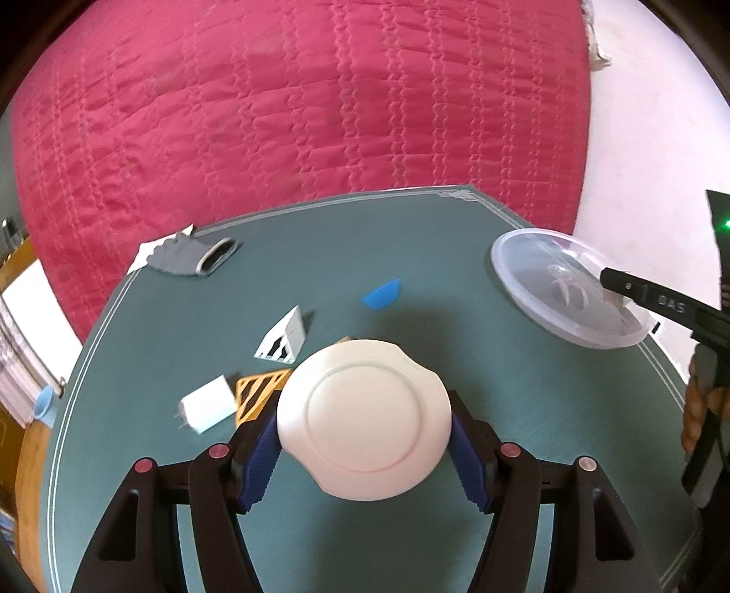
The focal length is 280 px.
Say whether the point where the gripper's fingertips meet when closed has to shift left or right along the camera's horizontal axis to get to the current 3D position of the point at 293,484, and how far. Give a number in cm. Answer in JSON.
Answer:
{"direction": "left", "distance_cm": 5.0}

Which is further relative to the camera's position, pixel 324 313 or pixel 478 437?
pixel 324 313

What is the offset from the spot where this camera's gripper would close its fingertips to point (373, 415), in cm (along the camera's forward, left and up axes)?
(-3.2, -0.2, 0.0)

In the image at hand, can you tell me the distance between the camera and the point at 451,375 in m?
0.22

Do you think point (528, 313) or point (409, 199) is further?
point (409, 199)

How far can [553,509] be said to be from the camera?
12.8cm

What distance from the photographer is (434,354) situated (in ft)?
0.78

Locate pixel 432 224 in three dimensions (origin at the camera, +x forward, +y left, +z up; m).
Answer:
(0.426, -0.105, 0.154)

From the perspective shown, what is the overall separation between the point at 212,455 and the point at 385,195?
1.834 feet

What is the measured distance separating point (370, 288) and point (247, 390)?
0.575 feet

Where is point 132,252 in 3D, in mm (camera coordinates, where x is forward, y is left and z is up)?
(469, 547, 159)

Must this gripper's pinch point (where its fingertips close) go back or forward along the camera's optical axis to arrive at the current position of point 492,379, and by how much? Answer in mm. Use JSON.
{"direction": "forward", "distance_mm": 83}

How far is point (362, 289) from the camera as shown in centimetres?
30.8

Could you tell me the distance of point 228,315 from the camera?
0.953 ft

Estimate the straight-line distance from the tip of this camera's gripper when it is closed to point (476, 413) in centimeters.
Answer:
11.0

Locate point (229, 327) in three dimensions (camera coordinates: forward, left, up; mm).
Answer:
(276, 147, -8)

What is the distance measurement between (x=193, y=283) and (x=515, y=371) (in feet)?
1.34

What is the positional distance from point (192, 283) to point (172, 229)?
26.4cm

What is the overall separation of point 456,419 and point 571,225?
1.01 m

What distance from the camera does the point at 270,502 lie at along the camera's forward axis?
15.1 cm

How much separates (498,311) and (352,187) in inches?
16.82

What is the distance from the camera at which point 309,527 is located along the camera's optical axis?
13.9cm

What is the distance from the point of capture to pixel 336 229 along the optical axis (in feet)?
1.40

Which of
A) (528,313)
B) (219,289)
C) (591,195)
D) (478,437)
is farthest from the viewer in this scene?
(591,195)

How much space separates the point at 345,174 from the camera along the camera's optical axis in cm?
53.1

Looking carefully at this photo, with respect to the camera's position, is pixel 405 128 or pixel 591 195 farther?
pixel 591 195

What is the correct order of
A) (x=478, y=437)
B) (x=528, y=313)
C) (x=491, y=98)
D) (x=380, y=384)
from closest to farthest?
(x=478, y=437), (x=380, y=384), (x=528, y=313), (x=491, y=98)
